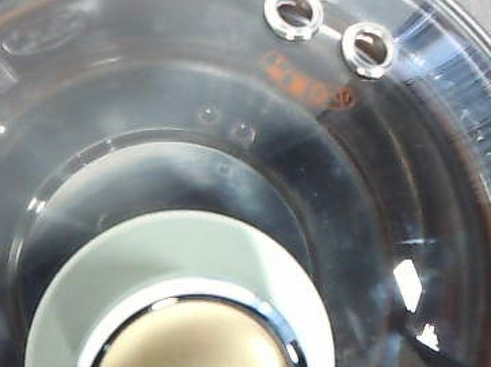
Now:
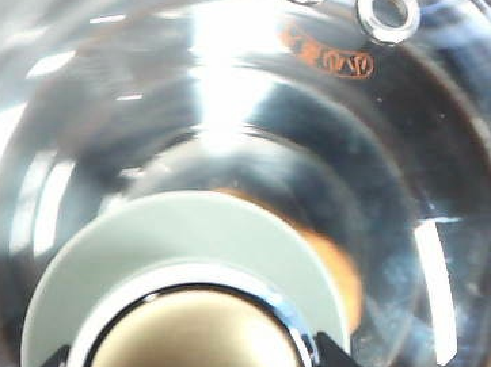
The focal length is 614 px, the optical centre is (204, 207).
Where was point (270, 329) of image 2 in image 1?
moved
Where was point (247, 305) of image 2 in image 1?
moved
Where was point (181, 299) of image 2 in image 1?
moved
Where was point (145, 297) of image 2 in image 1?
moved
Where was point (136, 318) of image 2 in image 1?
moved
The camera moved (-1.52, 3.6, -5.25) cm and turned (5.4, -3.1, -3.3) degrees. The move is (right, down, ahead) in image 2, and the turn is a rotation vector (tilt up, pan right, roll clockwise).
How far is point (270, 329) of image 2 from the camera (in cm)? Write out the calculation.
Match in image 1: it moved, so can't triangulate
Estimated depth ≈ 9.6 cm
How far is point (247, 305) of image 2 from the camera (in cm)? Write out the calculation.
Match in image 1: it moved, so can't triangulate
Estimated depth ≈ 9.6 cm
